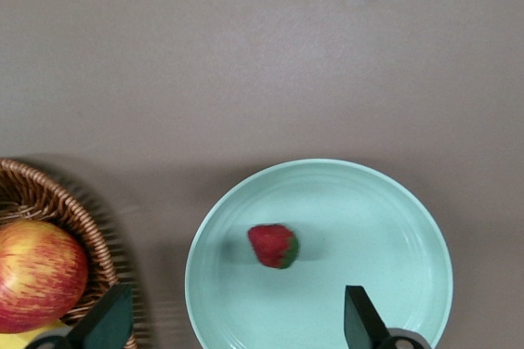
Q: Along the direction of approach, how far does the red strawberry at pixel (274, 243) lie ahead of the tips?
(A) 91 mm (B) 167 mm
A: A
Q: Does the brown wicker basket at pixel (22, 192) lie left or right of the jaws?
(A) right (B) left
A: B
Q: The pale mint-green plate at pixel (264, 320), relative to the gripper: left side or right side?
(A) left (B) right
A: B
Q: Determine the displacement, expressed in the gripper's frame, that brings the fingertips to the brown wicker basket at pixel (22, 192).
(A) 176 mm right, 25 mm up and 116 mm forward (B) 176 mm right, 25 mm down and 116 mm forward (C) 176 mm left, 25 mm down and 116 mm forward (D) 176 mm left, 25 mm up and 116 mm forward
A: D
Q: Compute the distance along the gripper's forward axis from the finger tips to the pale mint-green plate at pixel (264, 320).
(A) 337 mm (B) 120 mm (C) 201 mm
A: B
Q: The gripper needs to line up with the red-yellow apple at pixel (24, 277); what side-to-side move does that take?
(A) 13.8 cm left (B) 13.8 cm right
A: A
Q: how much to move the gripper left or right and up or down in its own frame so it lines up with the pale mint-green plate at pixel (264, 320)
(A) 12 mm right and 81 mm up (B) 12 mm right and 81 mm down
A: B
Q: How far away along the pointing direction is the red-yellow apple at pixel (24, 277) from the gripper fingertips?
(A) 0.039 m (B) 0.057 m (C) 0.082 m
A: B
